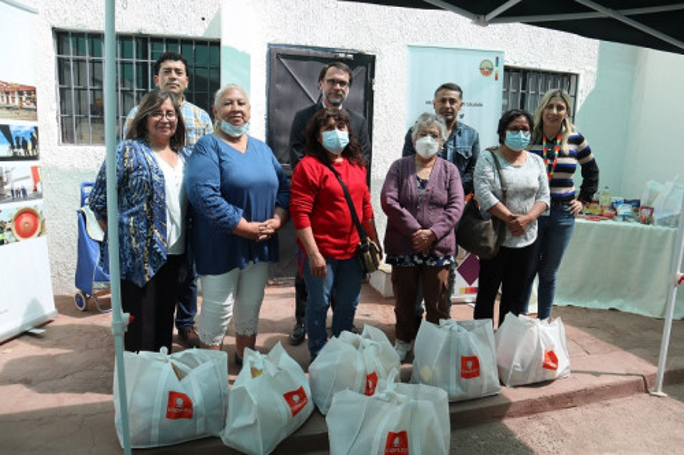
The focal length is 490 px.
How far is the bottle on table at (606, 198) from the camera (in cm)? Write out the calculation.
Edges: (605, 185), (605, 213)
Physical size ≈ 31.7 cm
Size in pixels = 213 - 185 = 28 px
Depth = focal length × physical size / size in pixels = 490 × 31.7 / 28 = 554.8 cm
